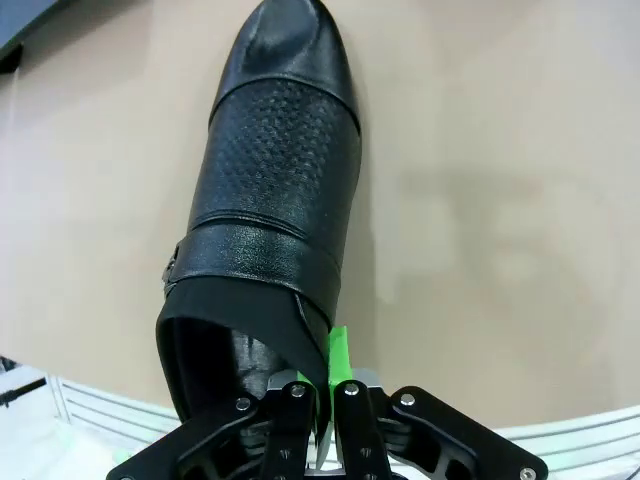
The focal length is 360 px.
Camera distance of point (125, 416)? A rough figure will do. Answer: The depth is 462 mm.
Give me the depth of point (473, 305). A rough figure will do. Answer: Looks like 191 mm.
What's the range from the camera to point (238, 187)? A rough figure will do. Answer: I'd say 135 mm.
